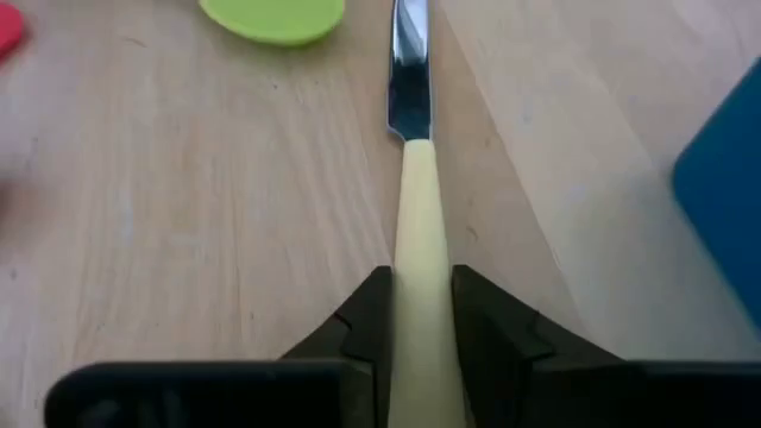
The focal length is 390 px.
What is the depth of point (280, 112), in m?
0.108
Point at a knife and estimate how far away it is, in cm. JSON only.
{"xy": [426, 382], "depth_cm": 8.4}
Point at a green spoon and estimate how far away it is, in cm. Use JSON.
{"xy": [287, 23], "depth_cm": 11.5}
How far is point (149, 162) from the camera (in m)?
0.102
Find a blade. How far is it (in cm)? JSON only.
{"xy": [410, 119], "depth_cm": 10.7}
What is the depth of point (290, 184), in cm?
10.1
